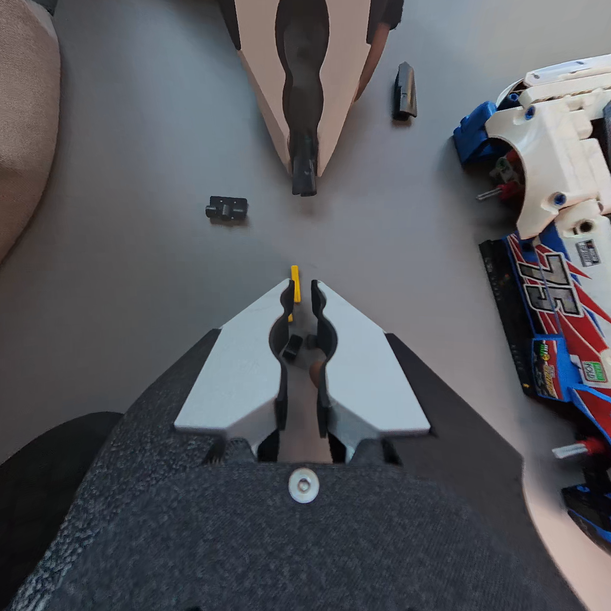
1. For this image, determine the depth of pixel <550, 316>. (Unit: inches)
6 in from the camera.
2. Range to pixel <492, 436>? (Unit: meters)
I'd say 0.06 m.
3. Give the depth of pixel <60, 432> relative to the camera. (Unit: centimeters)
Its depth is about 14 cm.
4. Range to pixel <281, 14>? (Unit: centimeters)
Roughly 12 cm.
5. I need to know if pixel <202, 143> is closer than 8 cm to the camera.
no
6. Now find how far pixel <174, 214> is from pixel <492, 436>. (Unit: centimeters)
Around 19 cm, point to point.
